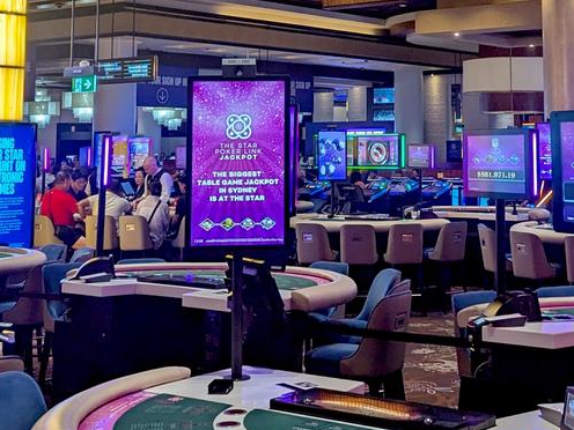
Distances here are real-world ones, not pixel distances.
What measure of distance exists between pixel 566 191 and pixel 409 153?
542 inches

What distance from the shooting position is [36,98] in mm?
25396

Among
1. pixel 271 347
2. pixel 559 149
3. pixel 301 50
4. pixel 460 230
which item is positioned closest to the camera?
pixel 559 149

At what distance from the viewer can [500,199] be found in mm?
5865

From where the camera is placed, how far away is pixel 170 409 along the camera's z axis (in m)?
2.57

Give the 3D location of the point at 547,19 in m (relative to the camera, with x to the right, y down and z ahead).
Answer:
(3.05, -2.30, 11.79)

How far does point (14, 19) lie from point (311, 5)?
434 inches

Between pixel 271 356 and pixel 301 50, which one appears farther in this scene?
pixel 301 50

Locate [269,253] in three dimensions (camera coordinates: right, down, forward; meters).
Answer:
(-0.05, 0.12, 3.16)

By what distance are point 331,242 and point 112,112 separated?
14179 mm

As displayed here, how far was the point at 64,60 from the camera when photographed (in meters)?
20.8

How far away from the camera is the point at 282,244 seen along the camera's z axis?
3.11 m

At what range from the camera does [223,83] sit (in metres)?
3.13

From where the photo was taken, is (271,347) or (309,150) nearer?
(271,347)

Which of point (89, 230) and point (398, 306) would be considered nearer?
point (398, 306)

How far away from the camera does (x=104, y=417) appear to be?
98.8 inches

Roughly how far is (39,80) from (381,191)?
10.4m

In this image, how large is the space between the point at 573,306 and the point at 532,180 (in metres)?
3.27

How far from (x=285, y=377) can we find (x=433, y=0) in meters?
13.9

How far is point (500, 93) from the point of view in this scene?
18.5m

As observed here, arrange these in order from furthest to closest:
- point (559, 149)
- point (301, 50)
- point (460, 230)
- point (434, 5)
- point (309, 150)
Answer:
point (309, 150)
point (301, 50)
point (434, 5)
point (460, 230)
point (559, 149)

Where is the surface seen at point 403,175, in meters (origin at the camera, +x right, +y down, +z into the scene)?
(2.12, -0.72, 18.59)

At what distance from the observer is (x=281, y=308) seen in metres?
2.99
